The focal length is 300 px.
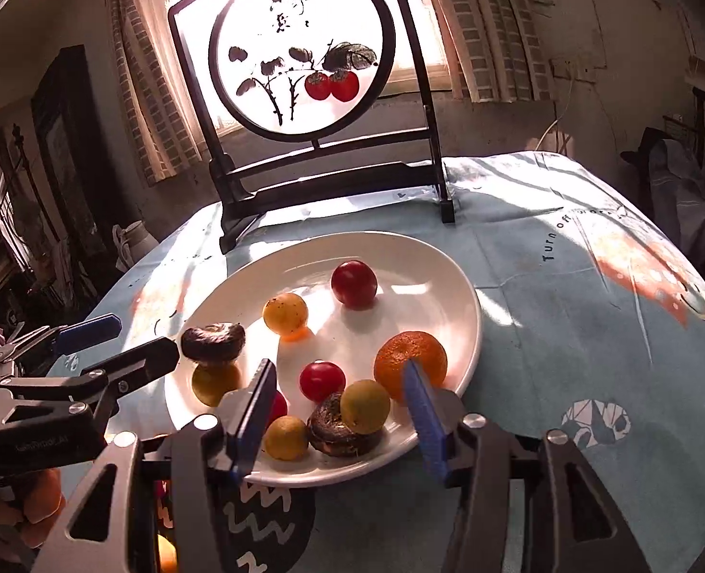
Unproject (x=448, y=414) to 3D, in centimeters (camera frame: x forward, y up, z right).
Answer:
(8.3, -4.0, 3.0)

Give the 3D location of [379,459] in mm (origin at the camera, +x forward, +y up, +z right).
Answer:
(126, -84, 14)

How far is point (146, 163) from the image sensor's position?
0.876m

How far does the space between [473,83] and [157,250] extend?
885 mm

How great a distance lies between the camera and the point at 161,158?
919 mm

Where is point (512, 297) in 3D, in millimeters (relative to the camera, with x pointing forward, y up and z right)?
(225, -9, 136)

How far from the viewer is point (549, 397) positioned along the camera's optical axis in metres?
0.148

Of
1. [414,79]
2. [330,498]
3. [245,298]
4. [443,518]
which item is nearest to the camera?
[443,518]

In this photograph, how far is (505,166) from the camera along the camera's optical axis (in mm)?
464

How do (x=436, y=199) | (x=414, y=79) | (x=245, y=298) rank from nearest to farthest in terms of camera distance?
1. (x=245, y=298)
2. (x=436, y=199)
3. (x=414, y=79)

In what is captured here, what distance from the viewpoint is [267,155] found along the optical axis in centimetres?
103.0

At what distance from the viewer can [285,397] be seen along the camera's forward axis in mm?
203

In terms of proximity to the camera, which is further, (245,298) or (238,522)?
(245,298)

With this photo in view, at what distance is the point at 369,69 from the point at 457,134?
693 mm

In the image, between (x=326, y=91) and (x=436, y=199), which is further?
(x=436, y=199)

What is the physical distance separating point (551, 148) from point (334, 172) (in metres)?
0.882

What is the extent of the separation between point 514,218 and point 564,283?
13.4cm

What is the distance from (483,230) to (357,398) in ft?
0.860

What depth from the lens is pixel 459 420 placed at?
0.079 m

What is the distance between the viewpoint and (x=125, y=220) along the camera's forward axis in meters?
1.275

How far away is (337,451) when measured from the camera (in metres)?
0.142

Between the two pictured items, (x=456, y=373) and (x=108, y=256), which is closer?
(x=456, y=373)

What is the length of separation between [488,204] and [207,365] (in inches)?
14.89
